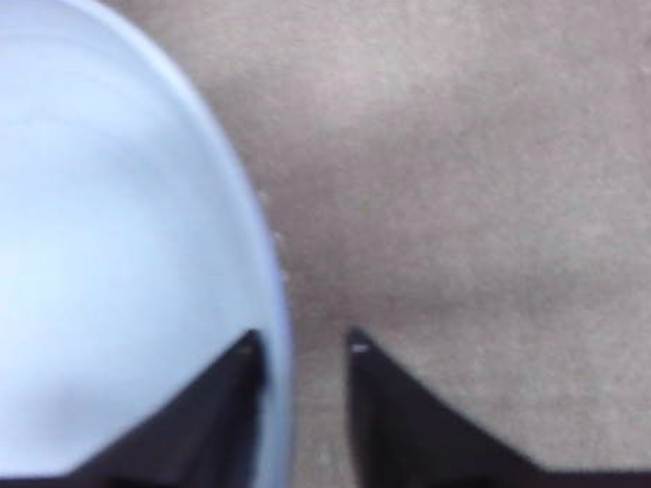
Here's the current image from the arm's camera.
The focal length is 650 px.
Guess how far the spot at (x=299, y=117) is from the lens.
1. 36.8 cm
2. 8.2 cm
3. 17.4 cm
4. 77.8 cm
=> 1
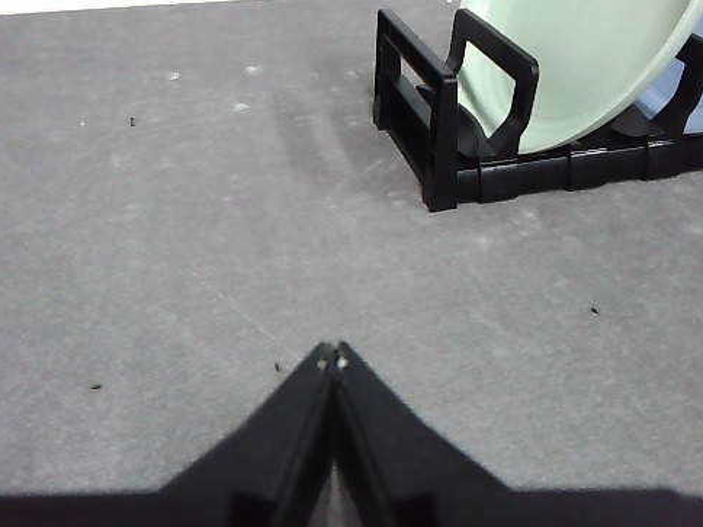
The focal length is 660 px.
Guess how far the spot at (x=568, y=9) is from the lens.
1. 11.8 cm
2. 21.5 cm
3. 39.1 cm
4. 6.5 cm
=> 3
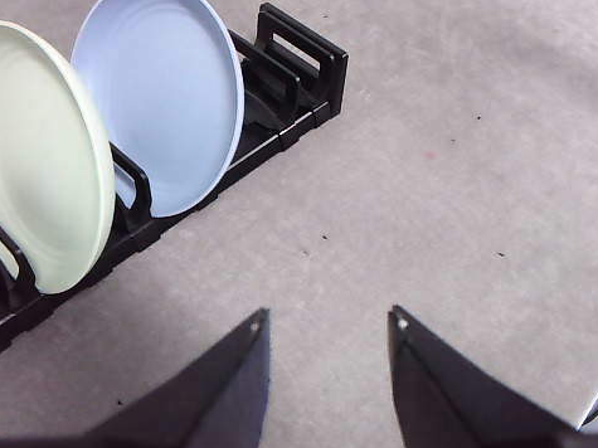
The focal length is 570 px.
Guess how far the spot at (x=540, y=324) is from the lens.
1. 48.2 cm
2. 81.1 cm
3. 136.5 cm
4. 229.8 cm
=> 1
